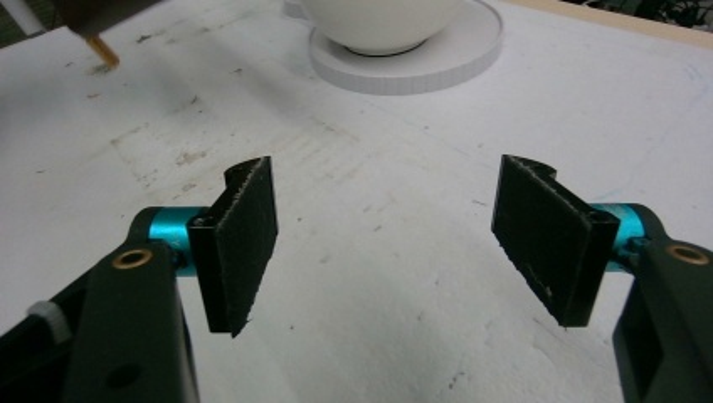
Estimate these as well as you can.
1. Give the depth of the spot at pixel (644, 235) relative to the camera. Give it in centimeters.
7.8 centimeters.
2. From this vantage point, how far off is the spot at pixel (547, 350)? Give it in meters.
0.141 meters.
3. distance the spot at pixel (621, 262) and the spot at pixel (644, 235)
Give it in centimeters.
0.8 centimeters.
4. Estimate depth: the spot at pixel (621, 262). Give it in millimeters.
78 millimeters.
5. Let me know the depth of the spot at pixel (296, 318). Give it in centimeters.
16.3 centimeters.
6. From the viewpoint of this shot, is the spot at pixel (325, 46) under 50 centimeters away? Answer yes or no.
Yes.
